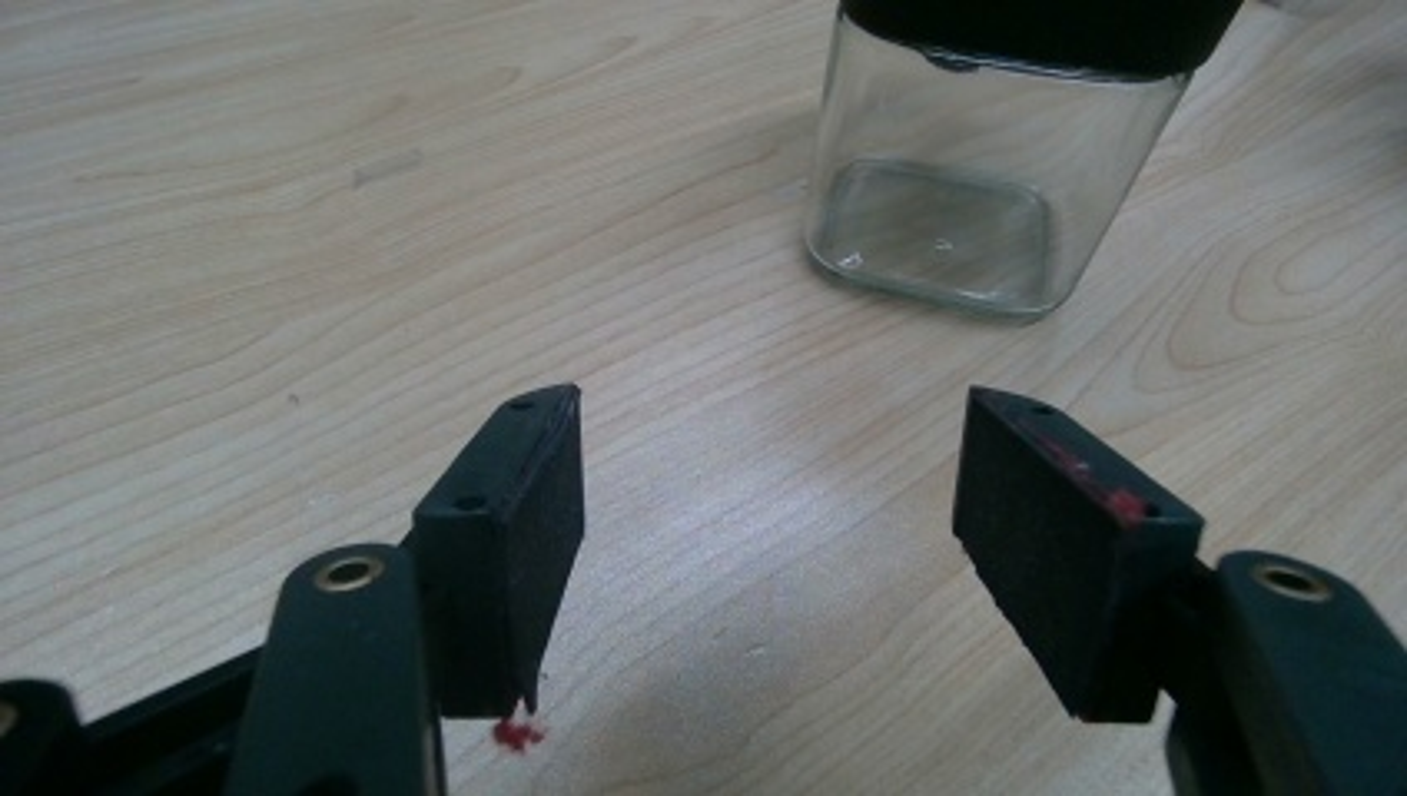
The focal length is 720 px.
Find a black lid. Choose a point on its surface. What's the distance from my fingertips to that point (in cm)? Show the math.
Where the fingertips would meet: at (769, 439), depth ≈ 11.2 cm
Black lid: at (1146, 41), depth ≈ 13.2 cm
Forward = object depth − fingertip depth = 13.2 − 11.2 = 2.0 cm
Right of the fingertips ≈ 7.2 cm
Down from the fingertips ≈ -7.3 cm
Straight-line distance = √(forward² + right² + down²) = √(2.0² + 7.2² + (-7.3)²) = 10.4 cm
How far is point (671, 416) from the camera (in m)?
0.163
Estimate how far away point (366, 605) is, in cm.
6.0
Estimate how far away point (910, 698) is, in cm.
12.4
